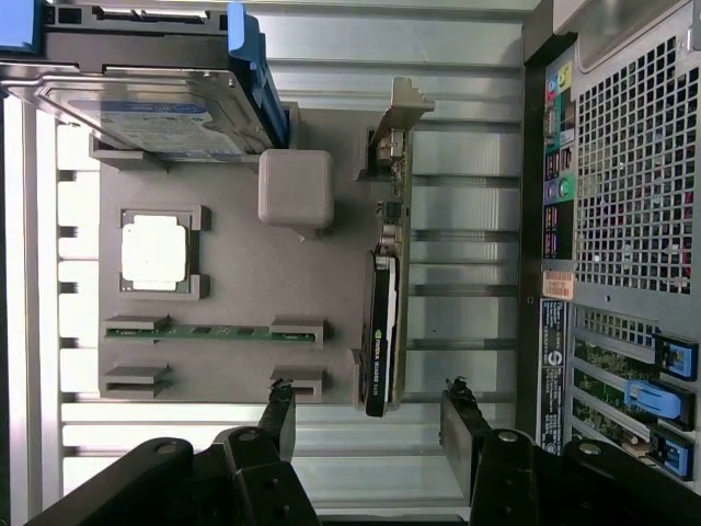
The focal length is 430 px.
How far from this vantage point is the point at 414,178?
0.313m

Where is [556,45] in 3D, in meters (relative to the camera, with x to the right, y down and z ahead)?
(0.129, -0.139, 0.266)

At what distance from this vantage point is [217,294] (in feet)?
0.997

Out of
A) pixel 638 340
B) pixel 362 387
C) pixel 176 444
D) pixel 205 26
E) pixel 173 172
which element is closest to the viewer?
pixel 176 444

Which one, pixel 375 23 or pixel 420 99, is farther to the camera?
pixel 375 23

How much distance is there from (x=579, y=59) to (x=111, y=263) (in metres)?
0.330

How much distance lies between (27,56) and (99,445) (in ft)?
0.888

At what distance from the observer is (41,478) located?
314 mm

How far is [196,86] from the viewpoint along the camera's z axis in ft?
0.534

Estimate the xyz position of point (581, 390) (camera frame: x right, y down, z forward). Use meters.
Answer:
(0.153, 0.081, 0.282)

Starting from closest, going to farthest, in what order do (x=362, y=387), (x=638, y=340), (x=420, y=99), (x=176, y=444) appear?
(x=176, y=444)
(x=420, y=99)
(x=638, y=340)
(x=362, y=387)

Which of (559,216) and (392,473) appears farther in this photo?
(392,473)

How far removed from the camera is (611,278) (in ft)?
0.743

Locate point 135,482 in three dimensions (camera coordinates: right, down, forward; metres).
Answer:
(-0.041, 0.041, 0.082)

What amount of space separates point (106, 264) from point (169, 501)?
25.2 centimetres

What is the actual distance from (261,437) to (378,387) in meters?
0.142

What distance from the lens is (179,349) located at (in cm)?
30.3

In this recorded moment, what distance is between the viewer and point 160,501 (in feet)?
0.288

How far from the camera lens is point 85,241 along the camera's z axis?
0.307 m

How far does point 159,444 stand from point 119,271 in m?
0.235

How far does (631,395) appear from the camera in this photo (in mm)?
196

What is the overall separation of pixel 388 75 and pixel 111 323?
0.836 ft

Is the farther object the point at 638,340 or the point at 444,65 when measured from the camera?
the point at 444,65
